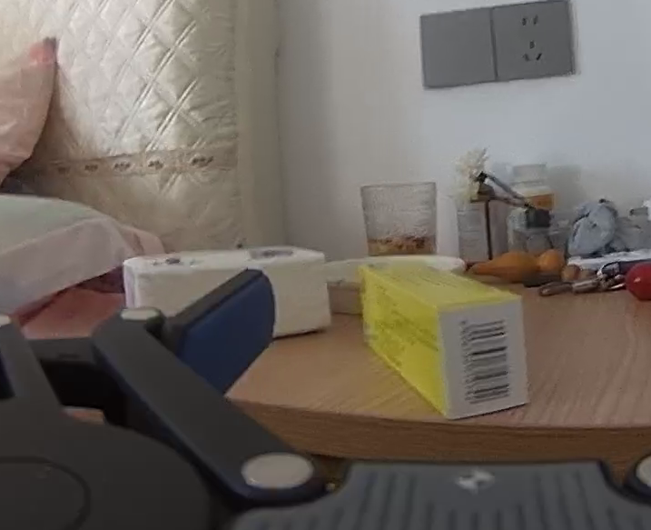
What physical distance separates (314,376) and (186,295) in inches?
4.29

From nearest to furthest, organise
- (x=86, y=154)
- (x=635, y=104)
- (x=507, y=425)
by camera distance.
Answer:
(x=507, y=425) < (x=635, y=104) < (x=86, y=154)

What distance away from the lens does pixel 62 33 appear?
815mm

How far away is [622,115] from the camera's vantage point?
637 millimetres

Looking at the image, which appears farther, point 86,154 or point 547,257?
point 86,154

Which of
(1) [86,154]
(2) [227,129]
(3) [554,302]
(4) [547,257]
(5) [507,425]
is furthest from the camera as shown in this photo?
(1) [86,154]

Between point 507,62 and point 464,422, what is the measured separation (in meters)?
0.51

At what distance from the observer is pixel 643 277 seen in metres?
0.45

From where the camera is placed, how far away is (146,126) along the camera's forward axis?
74.6cm

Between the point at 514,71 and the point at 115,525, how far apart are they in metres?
0.70

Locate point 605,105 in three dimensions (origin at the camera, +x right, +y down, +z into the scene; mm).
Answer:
(289, -162, 644)

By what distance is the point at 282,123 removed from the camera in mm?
821

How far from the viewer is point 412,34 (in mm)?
728

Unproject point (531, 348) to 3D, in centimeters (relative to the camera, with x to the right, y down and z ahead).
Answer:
(11.8, 5.1, 38.2)

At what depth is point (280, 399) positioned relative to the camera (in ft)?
1.12

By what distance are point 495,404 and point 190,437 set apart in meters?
0.24

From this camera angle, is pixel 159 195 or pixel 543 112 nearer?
pixel 543 112

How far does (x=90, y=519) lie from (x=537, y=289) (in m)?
0.53

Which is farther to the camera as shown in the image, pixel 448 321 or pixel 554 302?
pixel 554 302

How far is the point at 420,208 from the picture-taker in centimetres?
65.1

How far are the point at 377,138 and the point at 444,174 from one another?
0.09m

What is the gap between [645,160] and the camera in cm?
63.4

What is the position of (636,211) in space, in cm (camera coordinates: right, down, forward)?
(29.5, -4.5, 59.8)
